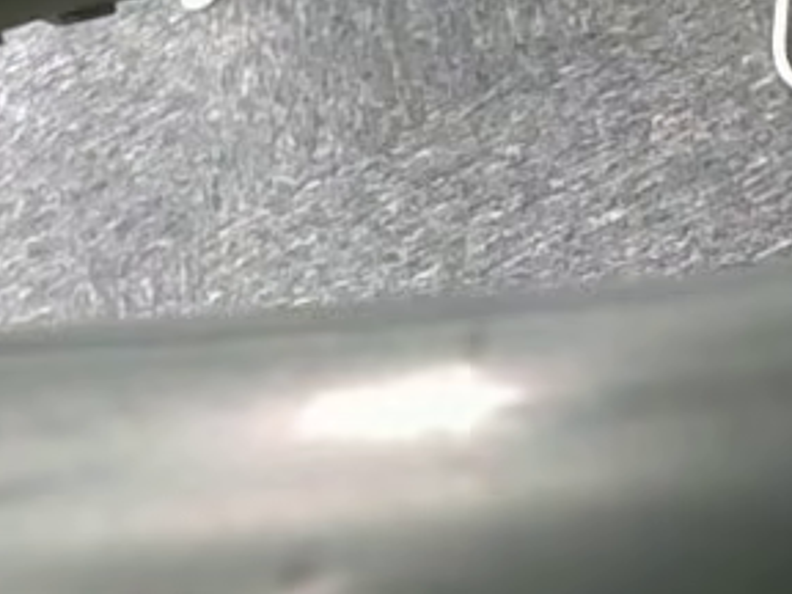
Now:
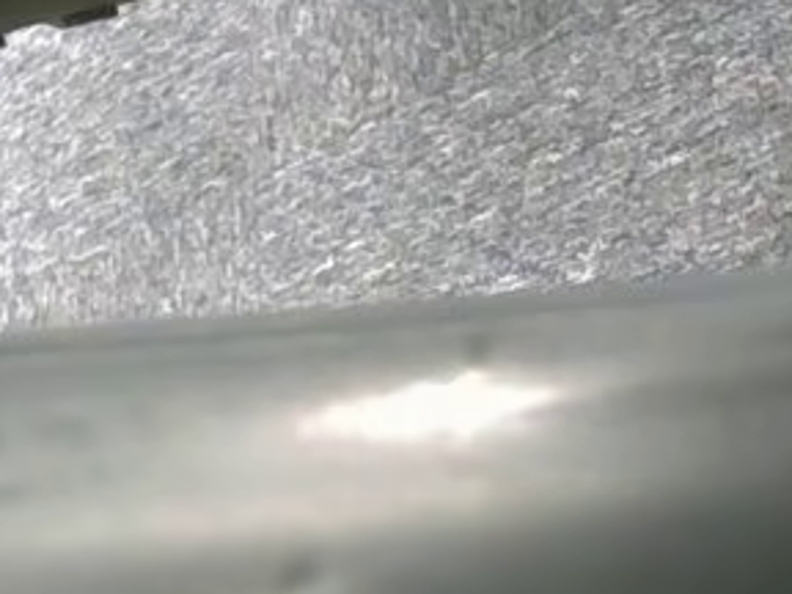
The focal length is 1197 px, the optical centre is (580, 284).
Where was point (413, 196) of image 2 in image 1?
[358, 254]
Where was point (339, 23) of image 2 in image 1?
[283, 83]
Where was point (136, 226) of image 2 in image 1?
[80, 287]
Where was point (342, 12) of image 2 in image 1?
[286, 72]
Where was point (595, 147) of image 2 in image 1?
[535, 203]
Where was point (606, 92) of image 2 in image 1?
[545, 149]
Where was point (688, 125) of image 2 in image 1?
[626, 181]
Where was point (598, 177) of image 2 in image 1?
[538, 233]
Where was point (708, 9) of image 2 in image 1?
[644, 68]
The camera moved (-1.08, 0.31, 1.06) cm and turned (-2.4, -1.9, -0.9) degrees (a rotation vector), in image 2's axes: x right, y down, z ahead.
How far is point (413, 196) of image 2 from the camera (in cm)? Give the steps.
Same point in image 1: (358, 254)
Lens distortion: small
With the camera's turn undone = (358, 254) rotated by (2.4, 1.9, 0.9) degrees = (399, 201)
Parallax in x = 399 − 413 = -14 px
Pixels from centre = 399 − 580 = -181 px
Depth = (focal length × move right − pixels from centre × move ahead) / parallax = (1197 × (-1.08) − (-181) × 1.06) / (-14) = (-1292.76 − (-191.86)) / (-14) = -1100.9 / (-14) = 78.6 cm
